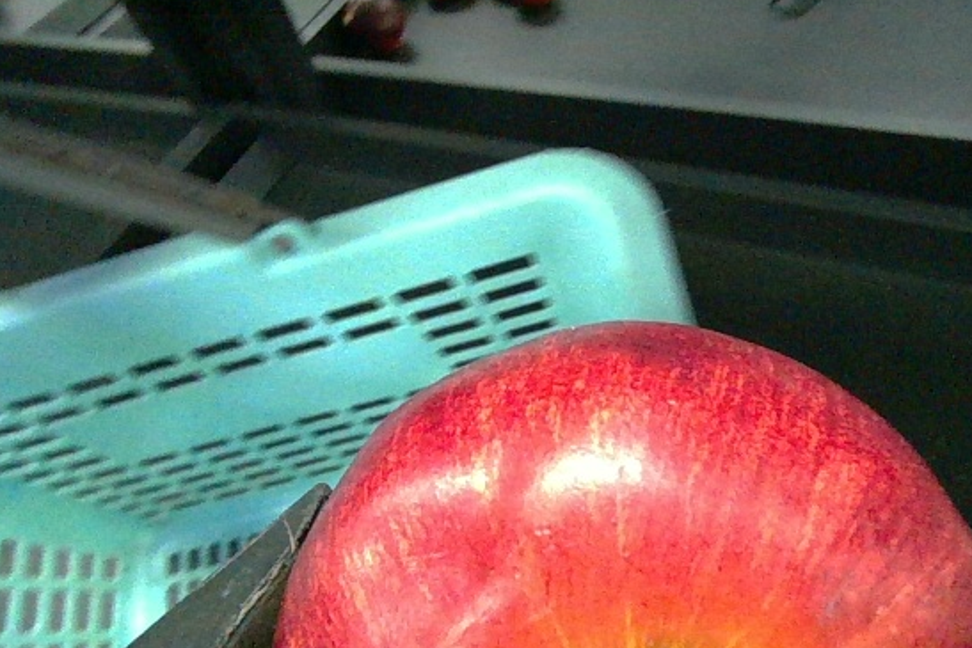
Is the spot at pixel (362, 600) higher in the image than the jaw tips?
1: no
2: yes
1

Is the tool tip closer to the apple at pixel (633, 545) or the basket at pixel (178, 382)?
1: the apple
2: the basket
1

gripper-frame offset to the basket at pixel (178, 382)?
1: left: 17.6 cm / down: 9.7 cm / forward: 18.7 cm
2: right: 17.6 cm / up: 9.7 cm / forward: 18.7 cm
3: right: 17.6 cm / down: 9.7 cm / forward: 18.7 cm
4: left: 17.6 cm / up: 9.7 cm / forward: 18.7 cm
1

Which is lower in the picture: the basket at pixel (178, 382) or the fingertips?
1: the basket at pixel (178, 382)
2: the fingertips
2

